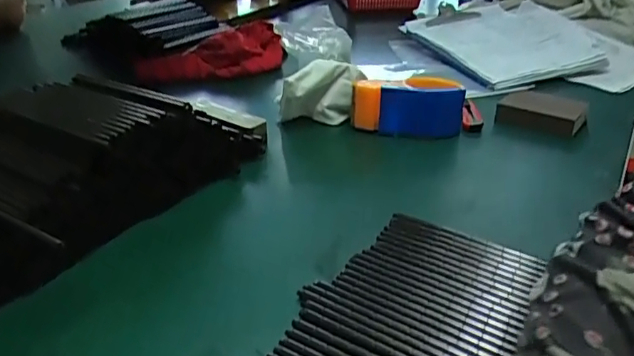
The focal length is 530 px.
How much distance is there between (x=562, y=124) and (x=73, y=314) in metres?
0.583

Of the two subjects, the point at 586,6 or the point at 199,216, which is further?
the point at 586,6

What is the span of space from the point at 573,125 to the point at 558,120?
0.067 ft

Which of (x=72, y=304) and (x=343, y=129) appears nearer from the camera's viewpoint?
(x=72, y=304)

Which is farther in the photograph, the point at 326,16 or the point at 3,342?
the point at 326,16

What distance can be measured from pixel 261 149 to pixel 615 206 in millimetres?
398

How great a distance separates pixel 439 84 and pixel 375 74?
0.917 ft

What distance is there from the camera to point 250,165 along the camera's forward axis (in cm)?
59.1

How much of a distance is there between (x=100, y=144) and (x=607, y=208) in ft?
1.243

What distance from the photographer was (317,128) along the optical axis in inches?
27.70

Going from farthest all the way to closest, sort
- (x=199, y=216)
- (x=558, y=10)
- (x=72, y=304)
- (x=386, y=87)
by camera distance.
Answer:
(x=558, y=10) > (x=386, y=87) > (x=199, y=216) > (x=72, y=304)

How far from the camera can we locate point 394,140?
2.132 ft

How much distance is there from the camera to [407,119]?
2.347 ft

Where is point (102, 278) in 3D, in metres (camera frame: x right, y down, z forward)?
(-0.181, 0.085, 0.449)

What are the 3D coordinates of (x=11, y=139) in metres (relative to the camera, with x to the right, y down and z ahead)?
(-0.264, -0.033, 0.458)

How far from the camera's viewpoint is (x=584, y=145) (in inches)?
26.17

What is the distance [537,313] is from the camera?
0.269 meters

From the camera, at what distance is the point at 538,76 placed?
0.845m

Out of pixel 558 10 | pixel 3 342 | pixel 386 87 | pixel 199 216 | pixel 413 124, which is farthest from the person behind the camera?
pixel 558 10

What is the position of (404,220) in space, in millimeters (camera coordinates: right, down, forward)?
(80, 39, 483)

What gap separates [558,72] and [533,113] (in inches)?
9.67

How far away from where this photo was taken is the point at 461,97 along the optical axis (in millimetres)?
690

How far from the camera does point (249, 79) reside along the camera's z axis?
838 millimetres
